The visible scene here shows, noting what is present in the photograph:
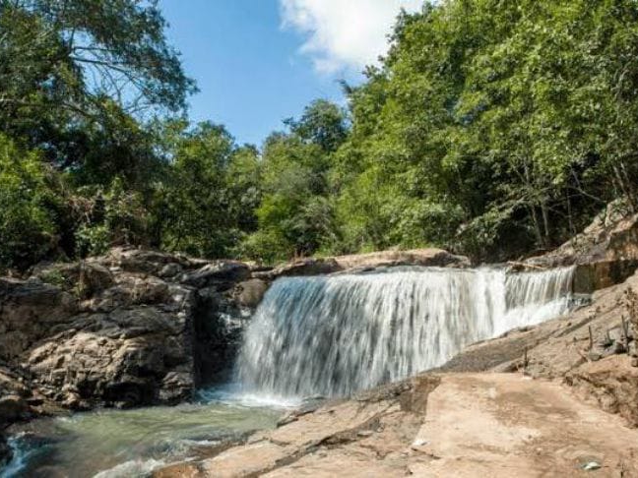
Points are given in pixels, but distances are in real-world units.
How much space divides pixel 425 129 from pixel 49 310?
41.7 feet

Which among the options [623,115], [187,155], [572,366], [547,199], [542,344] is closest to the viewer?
[572,366]

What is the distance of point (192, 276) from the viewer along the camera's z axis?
13.6 m

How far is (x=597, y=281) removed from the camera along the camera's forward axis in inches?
353

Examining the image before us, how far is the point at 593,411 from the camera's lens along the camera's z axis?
3659 mm

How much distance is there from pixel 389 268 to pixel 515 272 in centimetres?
389

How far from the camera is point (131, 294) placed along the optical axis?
455 inches

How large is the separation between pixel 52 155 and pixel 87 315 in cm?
961

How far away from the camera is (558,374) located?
4.51 meters

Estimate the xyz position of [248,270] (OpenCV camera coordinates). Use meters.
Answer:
(-1.83, 0.83, 14.39)

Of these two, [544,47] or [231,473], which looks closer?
[231,473]

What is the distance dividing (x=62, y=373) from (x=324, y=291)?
5.52 m

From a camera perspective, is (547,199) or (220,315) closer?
(220,315)

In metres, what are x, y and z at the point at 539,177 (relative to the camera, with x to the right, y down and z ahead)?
(6.21, -1.74, 15.45)

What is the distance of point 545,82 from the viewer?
10090 mm

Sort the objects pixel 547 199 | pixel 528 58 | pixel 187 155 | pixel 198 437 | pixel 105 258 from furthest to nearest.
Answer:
pixel 187 155
pixel 547 199
pixel 105 258
pixel 528 58
pixel 198 437

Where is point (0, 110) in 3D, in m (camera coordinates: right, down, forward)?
(-8.50, -3.43, 14.87)

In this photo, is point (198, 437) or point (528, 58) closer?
point (198, 437)

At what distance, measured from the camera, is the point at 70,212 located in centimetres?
1490

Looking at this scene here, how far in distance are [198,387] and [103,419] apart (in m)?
2.85

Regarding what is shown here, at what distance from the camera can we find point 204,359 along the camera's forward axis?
12682 mm

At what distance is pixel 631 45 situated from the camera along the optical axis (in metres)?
8.49

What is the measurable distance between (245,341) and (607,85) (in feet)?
29.5
